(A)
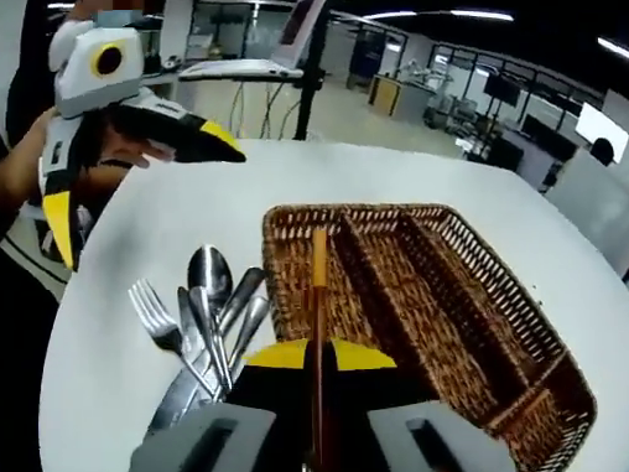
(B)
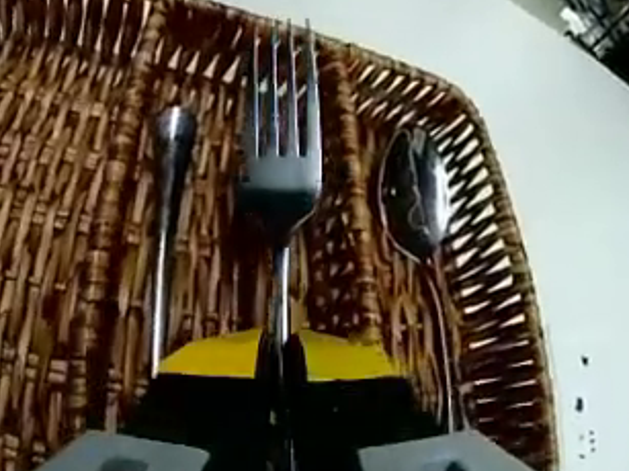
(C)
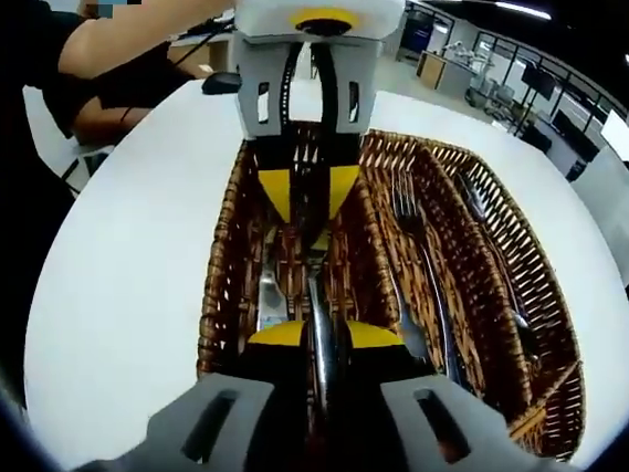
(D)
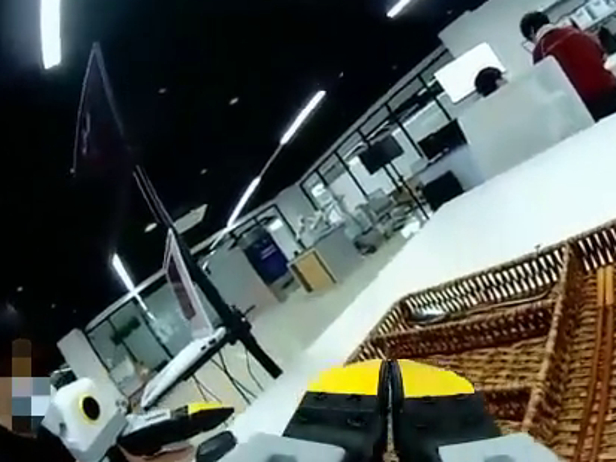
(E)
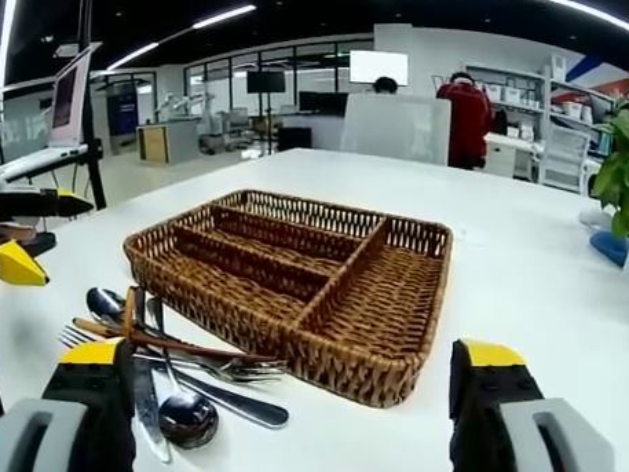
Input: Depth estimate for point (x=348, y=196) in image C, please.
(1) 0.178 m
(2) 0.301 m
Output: (1)
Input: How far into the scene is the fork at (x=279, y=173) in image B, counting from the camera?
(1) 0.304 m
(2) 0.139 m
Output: (2)
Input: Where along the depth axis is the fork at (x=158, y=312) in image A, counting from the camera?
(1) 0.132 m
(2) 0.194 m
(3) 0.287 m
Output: (2)
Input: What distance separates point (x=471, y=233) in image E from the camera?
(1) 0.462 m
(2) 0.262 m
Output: (1)
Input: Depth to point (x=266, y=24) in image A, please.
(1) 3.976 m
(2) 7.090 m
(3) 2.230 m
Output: (1)
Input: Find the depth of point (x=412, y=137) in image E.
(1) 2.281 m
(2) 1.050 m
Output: (2)
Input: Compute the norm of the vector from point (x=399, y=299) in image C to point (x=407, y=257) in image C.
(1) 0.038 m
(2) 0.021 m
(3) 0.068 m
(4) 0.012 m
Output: (1)
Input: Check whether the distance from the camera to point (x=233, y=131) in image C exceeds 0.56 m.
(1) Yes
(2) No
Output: (2)
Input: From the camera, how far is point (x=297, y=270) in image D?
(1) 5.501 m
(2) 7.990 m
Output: (1)
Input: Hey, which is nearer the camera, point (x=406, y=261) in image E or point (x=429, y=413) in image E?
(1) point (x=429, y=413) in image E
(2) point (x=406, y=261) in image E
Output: (1)
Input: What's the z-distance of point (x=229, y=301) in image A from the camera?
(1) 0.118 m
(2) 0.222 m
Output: (2)
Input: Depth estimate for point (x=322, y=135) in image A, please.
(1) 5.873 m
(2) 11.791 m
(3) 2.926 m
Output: (3)
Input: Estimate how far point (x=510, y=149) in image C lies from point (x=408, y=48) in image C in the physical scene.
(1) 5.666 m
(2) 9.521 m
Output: (1)
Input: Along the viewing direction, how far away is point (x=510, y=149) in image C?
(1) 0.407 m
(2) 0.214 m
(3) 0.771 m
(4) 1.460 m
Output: (1)
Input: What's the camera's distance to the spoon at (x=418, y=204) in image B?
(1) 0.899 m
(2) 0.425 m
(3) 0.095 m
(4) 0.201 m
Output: (4)
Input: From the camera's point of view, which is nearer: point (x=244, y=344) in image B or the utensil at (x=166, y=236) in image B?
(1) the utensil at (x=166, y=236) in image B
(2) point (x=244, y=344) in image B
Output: (2)
